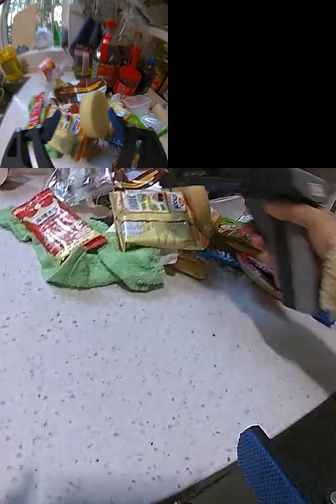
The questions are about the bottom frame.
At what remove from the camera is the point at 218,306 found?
1.233 ft

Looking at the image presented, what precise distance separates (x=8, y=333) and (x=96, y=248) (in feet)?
0.461

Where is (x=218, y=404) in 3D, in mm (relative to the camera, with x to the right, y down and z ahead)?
(44, 56, 263)

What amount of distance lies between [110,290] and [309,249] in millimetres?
198

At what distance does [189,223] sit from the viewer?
1.188 ft

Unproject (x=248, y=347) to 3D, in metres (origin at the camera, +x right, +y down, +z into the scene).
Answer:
(0.087, 0.012, 0.337)

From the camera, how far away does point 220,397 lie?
0.883 feet

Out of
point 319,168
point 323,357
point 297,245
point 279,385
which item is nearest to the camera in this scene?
point 297,245

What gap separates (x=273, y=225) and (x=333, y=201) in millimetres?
555

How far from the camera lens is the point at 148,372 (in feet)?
0.853

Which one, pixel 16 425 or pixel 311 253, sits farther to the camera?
pixel 311 253

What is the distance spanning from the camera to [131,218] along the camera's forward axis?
1.121 feet

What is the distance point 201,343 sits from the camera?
313 millimetres

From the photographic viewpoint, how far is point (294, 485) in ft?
0.264

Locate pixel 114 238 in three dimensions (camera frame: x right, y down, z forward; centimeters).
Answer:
(-5.6, -10.6, 33.7)

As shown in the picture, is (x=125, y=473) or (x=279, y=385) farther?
(x=279, y=385)

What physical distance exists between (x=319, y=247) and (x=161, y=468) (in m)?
0.211

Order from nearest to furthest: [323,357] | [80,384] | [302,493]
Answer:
[302,493], [80,384], [323,357]

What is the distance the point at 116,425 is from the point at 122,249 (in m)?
0.194

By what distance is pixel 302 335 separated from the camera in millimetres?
412

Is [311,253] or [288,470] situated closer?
[288,470]

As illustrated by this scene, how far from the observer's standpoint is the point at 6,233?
0.335 meters
